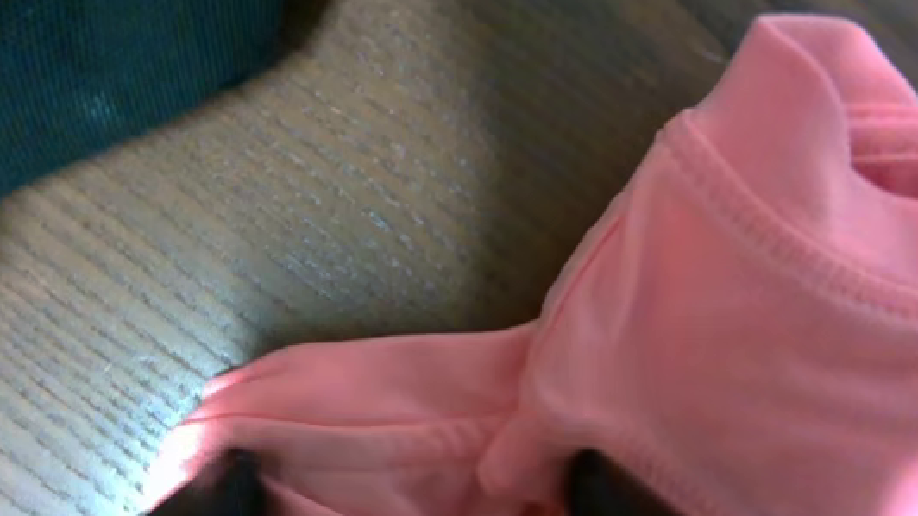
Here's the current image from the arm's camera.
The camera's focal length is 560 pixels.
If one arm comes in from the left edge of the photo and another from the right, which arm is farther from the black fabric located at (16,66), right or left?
right
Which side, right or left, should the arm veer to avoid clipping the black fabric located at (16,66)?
right
